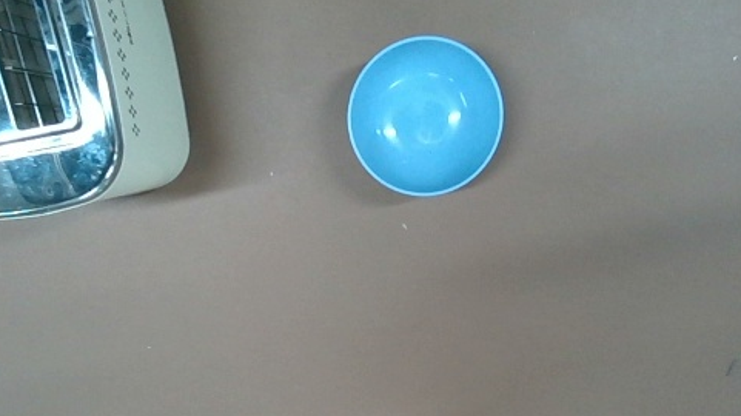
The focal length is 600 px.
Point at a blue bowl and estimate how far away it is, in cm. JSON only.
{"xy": [425, 114], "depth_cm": 55.4}
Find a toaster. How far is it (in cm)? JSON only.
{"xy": [16, 54], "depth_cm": 41.6}
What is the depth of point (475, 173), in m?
0.53
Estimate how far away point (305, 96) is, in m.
0.57
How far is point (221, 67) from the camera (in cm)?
56.3
